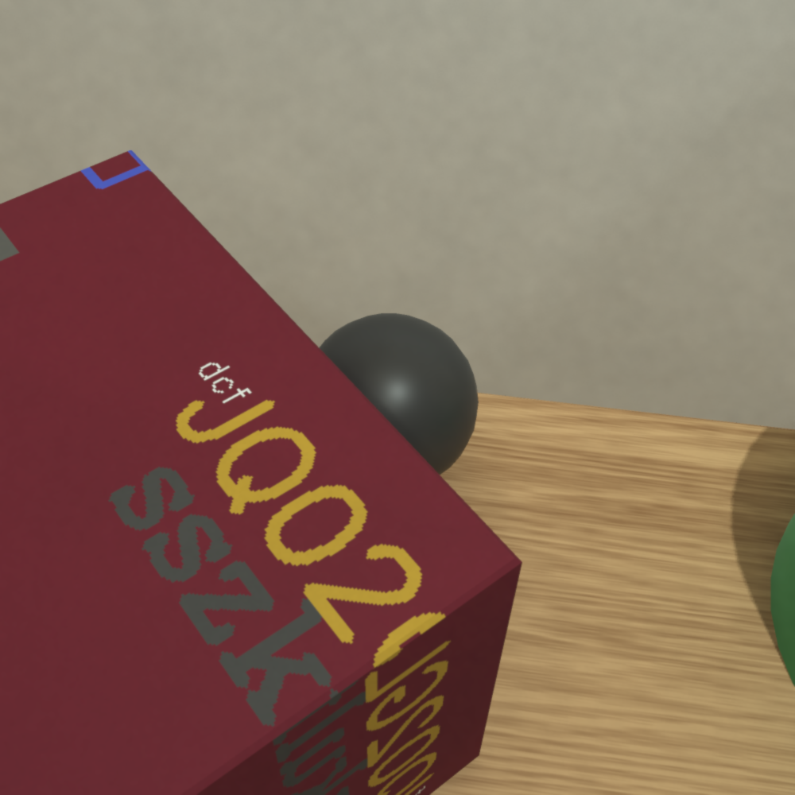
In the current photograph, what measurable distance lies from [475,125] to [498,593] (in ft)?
1.649

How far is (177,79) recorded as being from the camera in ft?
1.986

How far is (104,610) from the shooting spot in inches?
5.08

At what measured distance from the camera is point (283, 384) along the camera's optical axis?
0.502 ft

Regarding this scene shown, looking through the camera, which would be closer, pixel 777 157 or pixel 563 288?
pixel 777 157

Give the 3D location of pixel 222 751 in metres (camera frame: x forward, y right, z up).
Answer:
(0.118, -0.021, -0.042)

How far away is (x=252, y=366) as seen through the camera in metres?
0.155

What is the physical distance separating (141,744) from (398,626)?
3.4cm

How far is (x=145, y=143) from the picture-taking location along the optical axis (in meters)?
0.647

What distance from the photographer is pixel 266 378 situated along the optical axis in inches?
6.05

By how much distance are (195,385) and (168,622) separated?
0.129 ft

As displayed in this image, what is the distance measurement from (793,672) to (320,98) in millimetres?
480

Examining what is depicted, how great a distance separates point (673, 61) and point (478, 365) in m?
0.287

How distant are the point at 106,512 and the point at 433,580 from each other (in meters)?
0.046

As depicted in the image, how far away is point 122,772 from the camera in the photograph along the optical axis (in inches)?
4.57

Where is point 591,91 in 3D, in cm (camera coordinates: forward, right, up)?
(57.2, 11.1, 17.6)

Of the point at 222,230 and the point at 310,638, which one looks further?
the point at 222,230

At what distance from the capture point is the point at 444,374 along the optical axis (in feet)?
0.686

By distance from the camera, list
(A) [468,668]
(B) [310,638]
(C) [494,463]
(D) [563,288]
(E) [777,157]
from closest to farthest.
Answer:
(B) [310,638] < (A) [468,668] < (C) [494,463] < (E) [777,157] < (D) [563,288]

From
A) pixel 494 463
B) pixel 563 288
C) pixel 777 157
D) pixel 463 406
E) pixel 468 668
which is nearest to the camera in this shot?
pixel 468 668

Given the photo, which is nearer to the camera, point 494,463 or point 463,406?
point 463,406

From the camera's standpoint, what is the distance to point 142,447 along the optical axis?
5.72 inches

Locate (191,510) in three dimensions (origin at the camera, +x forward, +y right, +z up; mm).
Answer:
(139, -29, -16)
